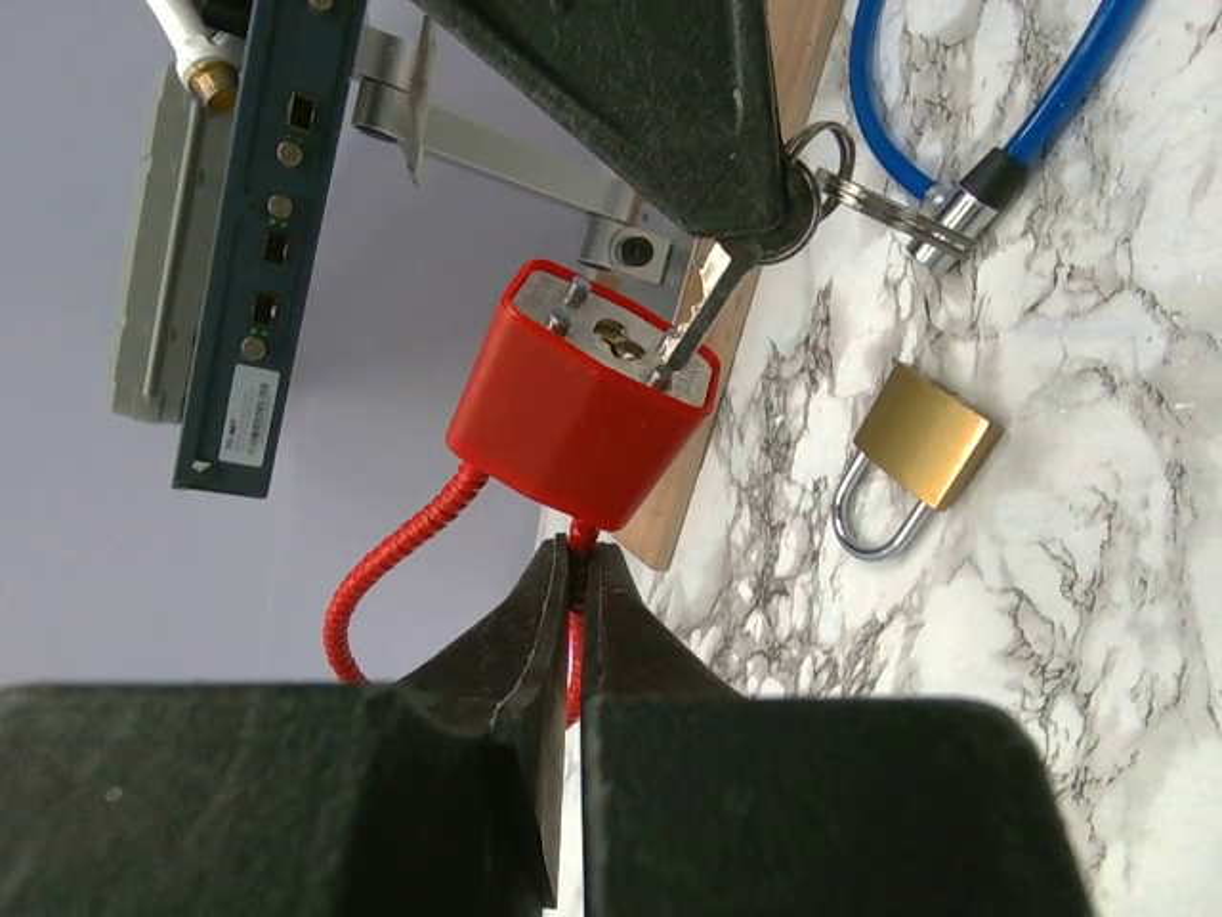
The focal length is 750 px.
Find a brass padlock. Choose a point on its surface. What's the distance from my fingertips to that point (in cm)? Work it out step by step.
Where the fingertips would meet: pixel (584, 562), depth ≈ 14.9 cm
Brass padlock: pixel (923, 438), depth ≈ 37.0 cm
Forward = object depth - fingertip depth = 37.0 - 14.9 = 22.1 cm
Right of the fingertips ≈ 15.9 cm
Down from the fingertips ≈ -3.3 cm
Straight-line distance = √(forward² + right² + down²) = √(22.1² + 15.9² + (-3.3)²) = 27.4 cm
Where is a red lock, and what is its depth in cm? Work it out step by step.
Position in the image: (562, 419)
Edge pixels: (481, 349), (679, 448)
Apparent size = √((679 - 481)² + (448 - 349)²) = 221 px
Actual size ≈ 3.2 cm
Distance from the camera = focal length × actual size / apparent size = 750 × 3.2 / 221 = 10.9 cm
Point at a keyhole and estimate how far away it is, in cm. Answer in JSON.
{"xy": [608, 329], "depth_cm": 10.8}
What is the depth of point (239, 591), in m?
0.630
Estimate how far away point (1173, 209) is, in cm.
30.3
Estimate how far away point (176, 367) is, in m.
0.428
